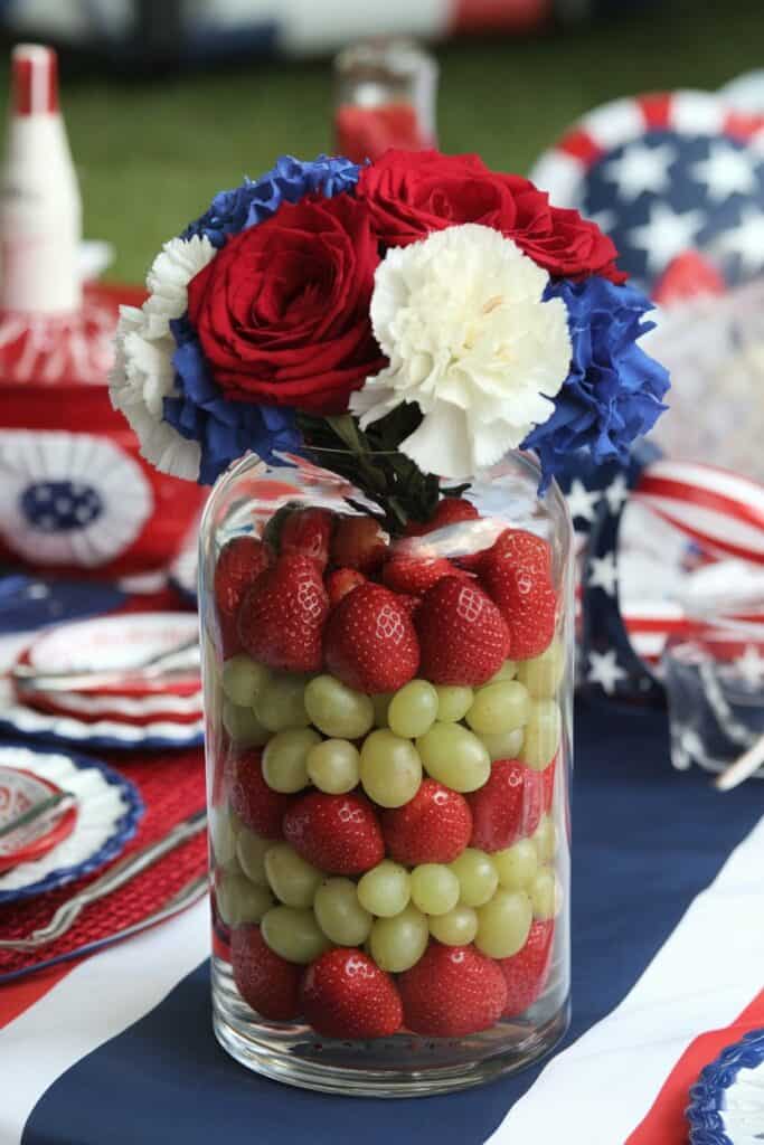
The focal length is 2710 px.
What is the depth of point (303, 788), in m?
0.771
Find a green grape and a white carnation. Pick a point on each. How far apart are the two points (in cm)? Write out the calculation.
Green grape: pixel (389, 768), depth ≈ 75.9 cm
White carnation: pixel (465, 347), depth ≈ 73.0 cm
Offset in the image plane ≈ 11.7 cm
Depth offset = 75.9 - 73.0 = 2.9 cm
Distance = √(offset in the image plane² + depth offset²) = √(11.7² + 2.9²) = 12.1 cm
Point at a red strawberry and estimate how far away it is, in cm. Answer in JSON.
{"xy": [522, 589], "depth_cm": 77.5}
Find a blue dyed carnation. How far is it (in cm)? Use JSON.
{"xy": [601, 379], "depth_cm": 75.8}
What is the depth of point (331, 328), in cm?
73.5
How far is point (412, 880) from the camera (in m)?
0.766
